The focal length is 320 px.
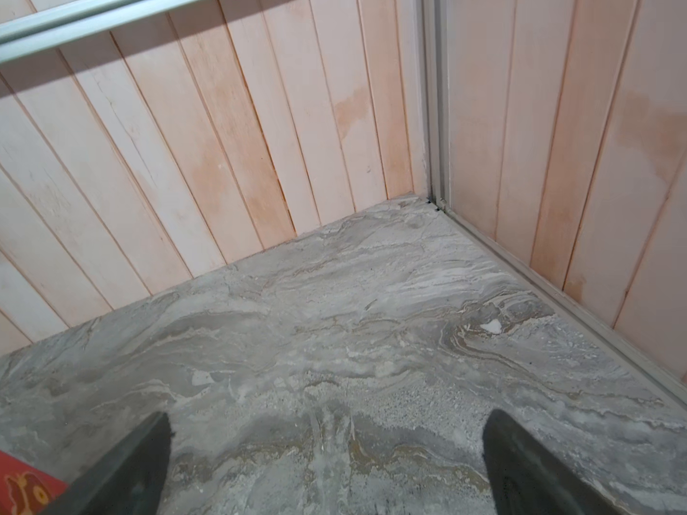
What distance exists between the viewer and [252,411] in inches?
14.26

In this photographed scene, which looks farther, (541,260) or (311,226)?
(311,226)

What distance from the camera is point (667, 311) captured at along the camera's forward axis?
34.0 centimetres

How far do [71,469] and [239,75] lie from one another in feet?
1.65

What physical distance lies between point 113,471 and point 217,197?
0.50 meters

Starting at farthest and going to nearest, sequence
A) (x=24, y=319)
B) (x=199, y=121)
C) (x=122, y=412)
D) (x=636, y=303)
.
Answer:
(x=24, y=319) → (x=199, y=121) → (x=122, y=412) → (x=636, y=303)

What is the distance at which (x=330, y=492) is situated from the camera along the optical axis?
0.29 metres

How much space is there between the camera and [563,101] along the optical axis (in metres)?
0.36

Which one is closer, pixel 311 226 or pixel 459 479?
pixel 459 479

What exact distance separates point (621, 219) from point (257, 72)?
477 mm

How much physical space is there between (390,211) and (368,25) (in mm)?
278

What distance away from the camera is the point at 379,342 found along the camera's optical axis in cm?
39.5

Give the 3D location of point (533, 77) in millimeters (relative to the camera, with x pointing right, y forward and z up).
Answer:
(217, 379, 196)

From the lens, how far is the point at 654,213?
12.51 inches

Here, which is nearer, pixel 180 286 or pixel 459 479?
pixel 459 479

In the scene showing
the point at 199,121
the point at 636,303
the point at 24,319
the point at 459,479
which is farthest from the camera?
the point at 24,319

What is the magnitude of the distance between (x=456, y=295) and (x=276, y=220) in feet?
1.07

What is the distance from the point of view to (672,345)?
34.6 centimetres

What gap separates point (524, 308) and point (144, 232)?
1.829 ft

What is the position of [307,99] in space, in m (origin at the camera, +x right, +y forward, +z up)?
(-0.059, 0.495, 0.232)

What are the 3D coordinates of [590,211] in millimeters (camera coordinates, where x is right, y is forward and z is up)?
(275, 377, 49)

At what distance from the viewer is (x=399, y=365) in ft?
1.21

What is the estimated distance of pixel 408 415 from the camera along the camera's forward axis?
0.33 m
